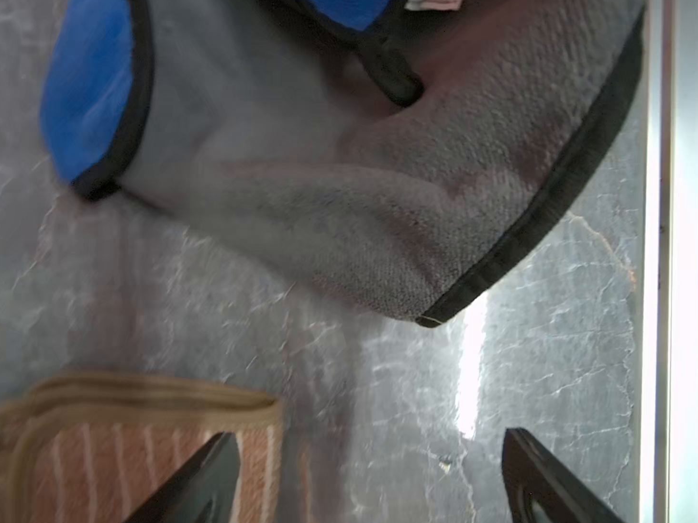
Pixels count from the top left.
- the folded brown striped cloth located at <113, 456> distance to camera (centimetres): 14.9
- lens-to-spot at <226, 248> distance (centimetres): 17.9
- the spot at <610, 222> z distance from camera (centimetres): 18.8
- the spot at <66, 49> observed depth (centimetres): 17.4
- the spot at <216, 120> observed depth (centimetres): 18.5
- lens-to-spot at <110, 253> distance (centimetres): 17.8
- lens-to-spot at <413, 446> distance (centimetres): 17.1
